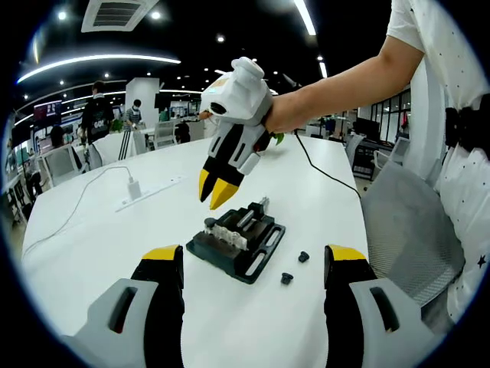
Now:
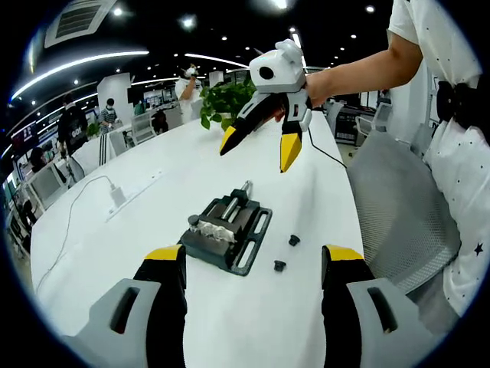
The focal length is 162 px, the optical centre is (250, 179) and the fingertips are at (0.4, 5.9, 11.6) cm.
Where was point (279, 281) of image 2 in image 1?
[284, 293]
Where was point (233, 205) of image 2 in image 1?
[249, 216]
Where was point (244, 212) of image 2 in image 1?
[259, 225]
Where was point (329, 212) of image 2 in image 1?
[339, 235]
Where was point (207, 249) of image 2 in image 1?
[218, 252]
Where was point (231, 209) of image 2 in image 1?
[246, 220]
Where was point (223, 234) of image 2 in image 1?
[236, 241]
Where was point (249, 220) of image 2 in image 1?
[263, 232]
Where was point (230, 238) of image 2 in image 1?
[243, 245]
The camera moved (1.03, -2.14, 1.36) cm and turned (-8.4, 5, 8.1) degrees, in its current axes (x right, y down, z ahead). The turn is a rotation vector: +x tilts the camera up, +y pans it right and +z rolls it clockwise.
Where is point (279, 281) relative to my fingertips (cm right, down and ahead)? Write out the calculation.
Match in image 1: (284, 293)
Lens distortion: too large to triangulate
Depth by eye ≈ 19.9 cm
Right of the camera ≈ 4.1 cm
Down from the camera ≈ 15.0 cm
From the fingertips = (right, down, depth) - fingertips = (4.1, 15.0, 19.9) - (0.4, 5.9, 11.6) = (3.7, 9.1, 8.3) cm
Between the fingers? no
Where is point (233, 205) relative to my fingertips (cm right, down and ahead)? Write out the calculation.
Match in image 1: (249, 216)
Lens distortion: small
With the camera's turn undone = (249, 216) rotated by (8.4, -5, -8.1) degrees = (238, 193)
Shift in y = 193 - 205 = -12 px
Pixels from centre = 193 - 179 = 14 px
Depth = (focal length · move down - pixels from centre · move ahead) / shift = (162 · (-2.14) - 14 · 1.36) / (-12) = (-346.68 - 19.04) / (-12) = -365.72 / (-12) = 30.5 cm
Right of the camera = (x - centre x) · depth / focal length = (233 - 250) · 30.5 / 162 = -3.2 cm
Down from the camera = (y - centre y) · depth / focal length = (205 - 179) · 30.5 / 162 = 4.9 cm
From the fingertips = (right, down, depth) - fingertips = (-3.2, 4.9, 30.5) - (0.4, 5.9, 11.6) = (-3.6, -1.0, 18.9) cm
Between the fingers? no
